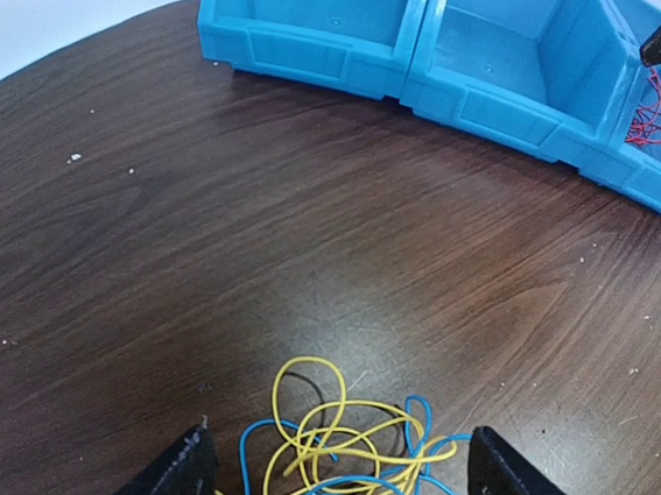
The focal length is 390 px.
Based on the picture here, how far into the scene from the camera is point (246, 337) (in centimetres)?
20.5

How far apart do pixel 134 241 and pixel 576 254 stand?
0.302 metres

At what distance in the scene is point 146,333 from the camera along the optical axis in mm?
200

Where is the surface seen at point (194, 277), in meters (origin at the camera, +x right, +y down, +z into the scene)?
(-0.079, 0.017, 0.217)

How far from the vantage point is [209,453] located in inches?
3.58

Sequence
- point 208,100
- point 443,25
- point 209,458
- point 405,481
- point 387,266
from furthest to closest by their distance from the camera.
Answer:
point 443,25 > point 208,100 > point 387,266 > point 405,481 > point 209,458

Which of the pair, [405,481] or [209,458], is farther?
[405,481]

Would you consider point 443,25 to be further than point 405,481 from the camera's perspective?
Yes

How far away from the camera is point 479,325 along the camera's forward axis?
0.718ft

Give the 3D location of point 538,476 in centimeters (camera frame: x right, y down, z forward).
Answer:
(4.3, 4.8, 6.4)

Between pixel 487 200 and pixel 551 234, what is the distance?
0.181ft

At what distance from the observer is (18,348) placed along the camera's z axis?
0.184m

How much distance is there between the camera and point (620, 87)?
0.204 m

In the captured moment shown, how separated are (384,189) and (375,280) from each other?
6.5 cm

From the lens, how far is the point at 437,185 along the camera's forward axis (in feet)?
0.856

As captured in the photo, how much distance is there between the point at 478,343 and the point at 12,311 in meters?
0.292

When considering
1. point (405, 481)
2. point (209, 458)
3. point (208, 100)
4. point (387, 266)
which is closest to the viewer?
point (209, 458)

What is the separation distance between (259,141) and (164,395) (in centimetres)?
17.6

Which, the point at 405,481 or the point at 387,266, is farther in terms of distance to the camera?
the point at 387,266

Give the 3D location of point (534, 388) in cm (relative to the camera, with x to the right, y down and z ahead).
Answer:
(12.2, 8.5, 20.3)

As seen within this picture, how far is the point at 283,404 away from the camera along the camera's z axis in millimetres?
191

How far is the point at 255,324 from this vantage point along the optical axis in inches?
8.22

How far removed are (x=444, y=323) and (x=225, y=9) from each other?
262 mm
